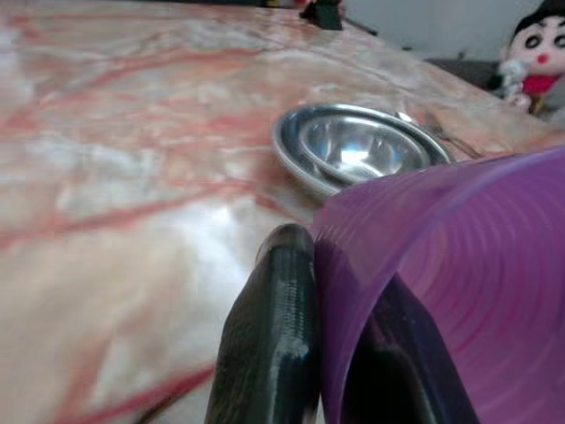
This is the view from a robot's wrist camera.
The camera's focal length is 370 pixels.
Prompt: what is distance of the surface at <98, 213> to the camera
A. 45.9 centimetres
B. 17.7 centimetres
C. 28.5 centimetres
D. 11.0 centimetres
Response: C.

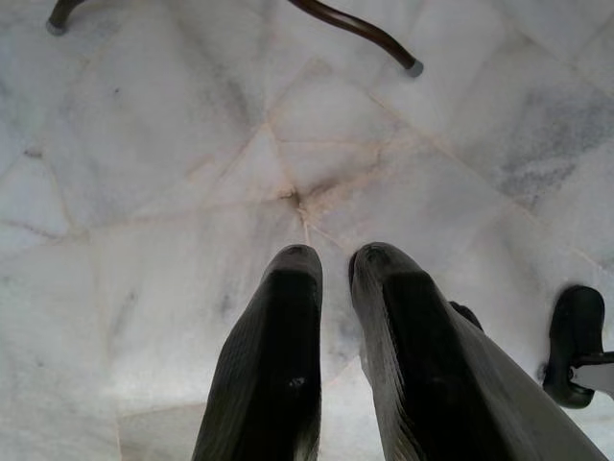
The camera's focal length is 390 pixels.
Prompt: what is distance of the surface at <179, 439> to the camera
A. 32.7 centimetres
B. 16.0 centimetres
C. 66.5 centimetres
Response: C.

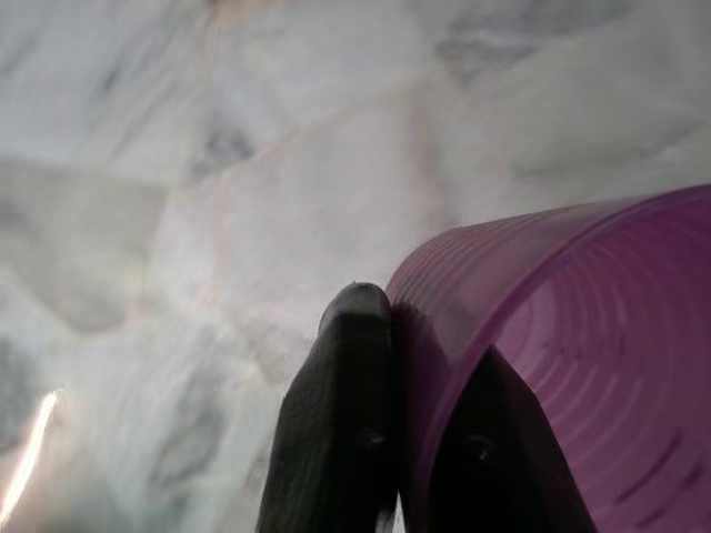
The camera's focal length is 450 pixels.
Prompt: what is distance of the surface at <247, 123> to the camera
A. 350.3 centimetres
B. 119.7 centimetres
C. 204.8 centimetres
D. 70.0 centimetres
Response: D.

